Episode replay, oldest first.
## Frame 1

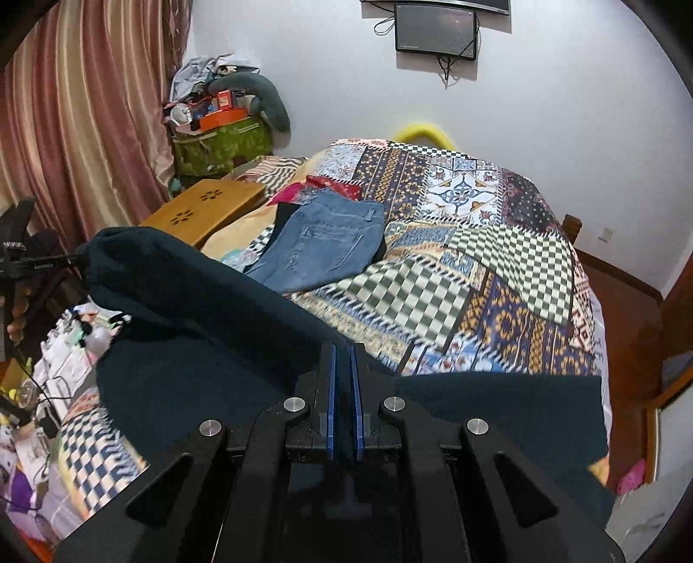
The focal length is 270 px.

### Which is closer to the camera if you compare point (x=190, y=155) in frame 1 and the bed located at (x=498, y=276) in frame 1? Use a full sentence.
Of point (x=190, y=155) in frame 1 and the bed located at (x=498, y=276) in frame 1, the lower depth value goes to the bed located at (x=498, y=276) in frame 1.

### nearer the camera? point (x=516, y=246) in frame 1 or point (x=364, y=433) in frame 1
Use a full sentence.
Looking at point (x=516, y=246) in frame 1 and point (x=364, y=433) in frame 1, the camera sits closer to point (x=364, y=433) in frame 1.

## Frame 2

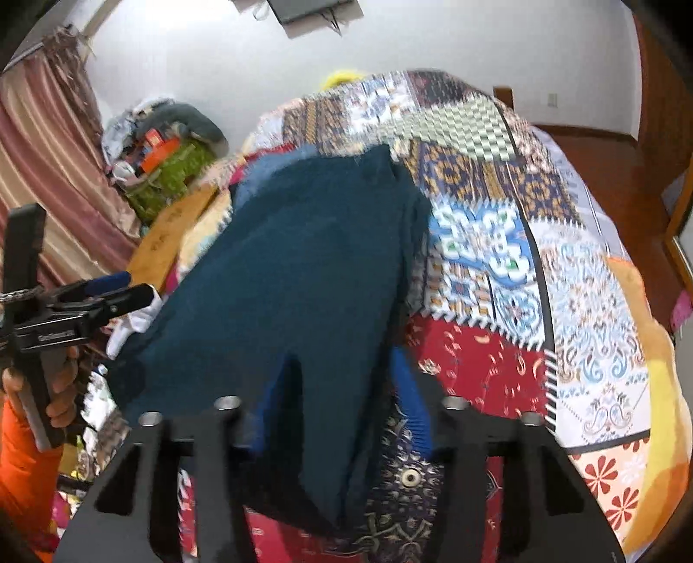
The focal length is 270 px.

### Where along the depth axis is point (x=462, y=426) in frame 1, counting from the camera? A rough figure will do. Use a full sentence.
The estimated depth of point (x=462, y=426) in frame 1 from the camera is 7 cm.

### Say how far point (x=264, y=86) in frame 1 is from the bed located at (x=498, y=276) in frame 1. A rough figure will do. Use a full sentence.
Measured point to point, point (x=264, y=86) in frame 1 and the bed located at (x=498, y=276) in frame 1 are 157 cm apart.

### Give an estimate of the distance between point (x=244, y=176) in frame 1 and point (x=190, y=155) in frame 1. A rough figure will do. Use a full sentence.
The vector from point (x=244, y=176) in frame 1 to point (x=190, y=155) in frame 1 has a length of 84 cm.

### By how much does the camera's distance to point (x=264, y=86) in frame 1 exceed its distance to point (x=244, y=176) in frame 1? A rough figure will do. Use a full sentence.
Relative to the camera, point (x=264, y=86) in frame 1 is deeper than point (x=244, y=176) in frame 1 by 27 cm.

